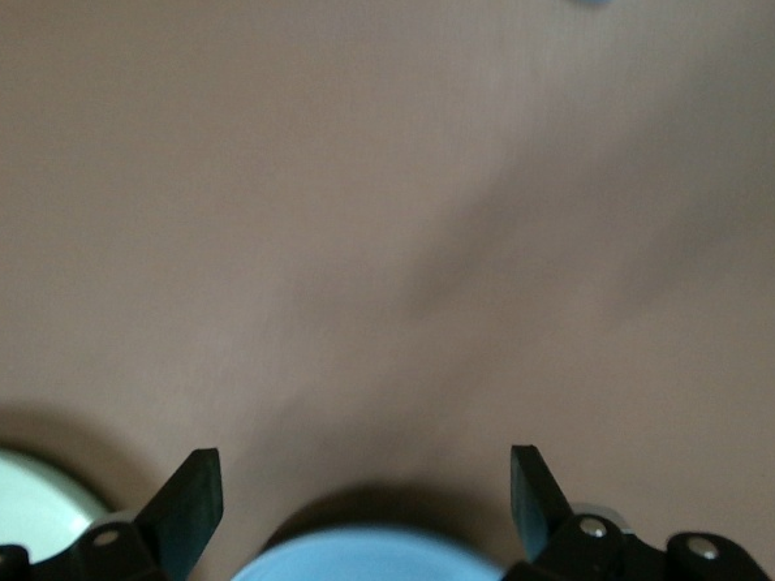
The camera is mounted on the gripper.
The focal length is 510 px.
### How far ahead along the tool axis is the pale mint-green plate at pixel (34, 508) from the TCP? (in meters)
Roughly 0.107 m ahead of the tips.

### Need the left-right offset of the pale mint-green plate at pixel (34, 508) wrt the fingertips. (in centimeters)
Something like 19.2 cm left.

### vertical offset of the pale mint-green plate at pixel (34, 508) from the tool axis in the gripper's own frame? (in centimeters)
Move the gripper 8.6 cm down.

